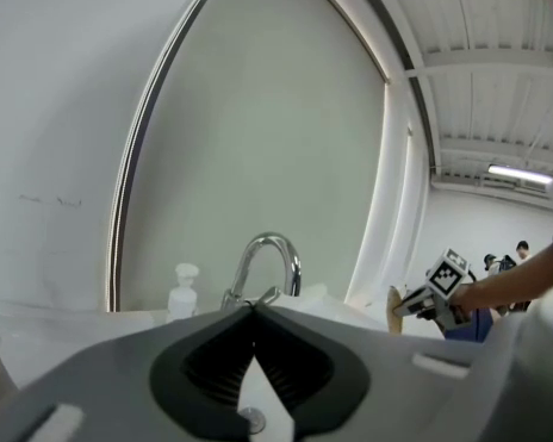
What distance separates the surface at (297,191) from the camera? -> 74.3 centimetres
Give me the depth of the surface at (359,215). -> 127.2 centimetres
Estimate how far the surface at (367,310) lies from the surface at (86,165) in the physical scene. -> 178.0 centimetres
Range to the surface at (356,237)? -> 133.0 centimetres
